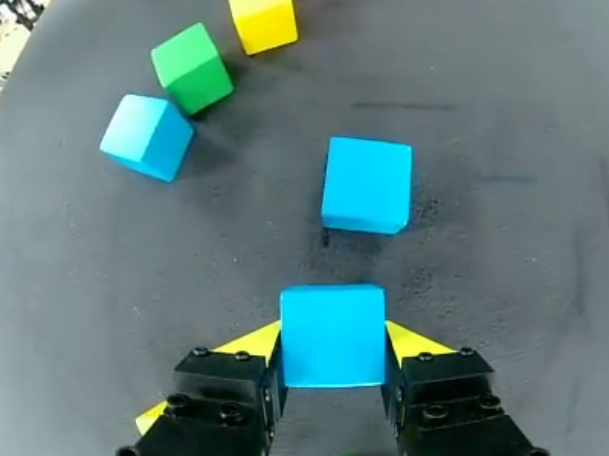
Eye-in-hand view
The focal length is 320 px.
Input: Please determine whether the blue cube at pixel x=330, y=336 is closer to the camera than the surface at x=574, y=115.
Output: Yes
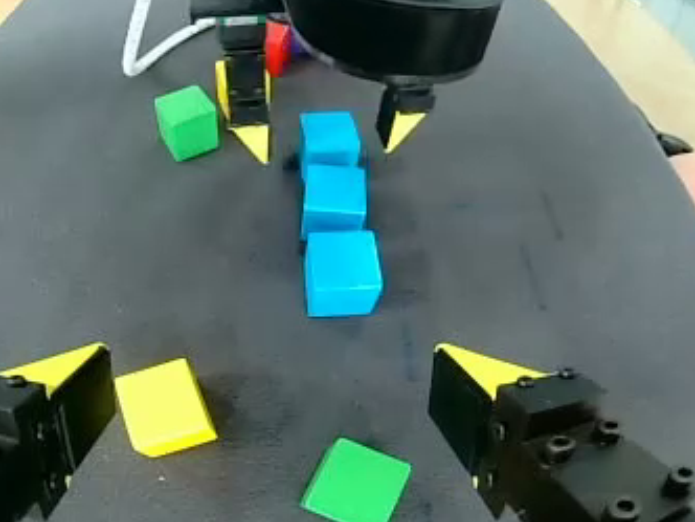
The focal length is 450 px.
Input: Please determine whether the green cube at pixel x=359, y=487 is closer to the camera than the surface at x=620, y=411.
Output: Yes
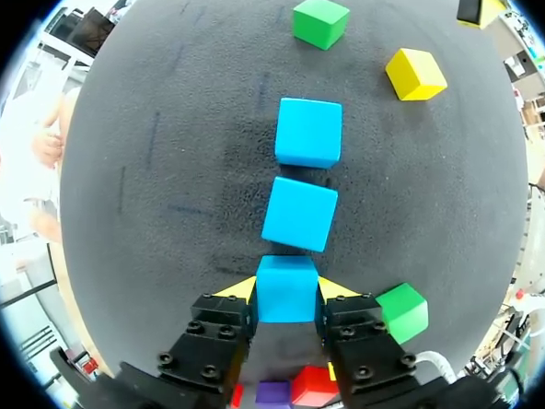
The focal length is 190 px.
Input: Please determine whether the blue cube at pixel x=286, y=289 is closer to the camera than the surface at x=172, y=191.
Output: Yes
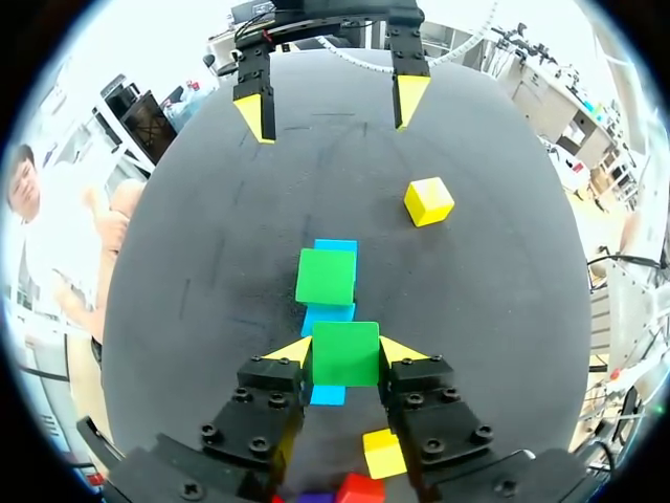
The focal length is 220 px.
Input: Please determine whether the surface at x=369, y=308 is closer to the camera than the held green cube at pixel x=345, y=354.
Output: No
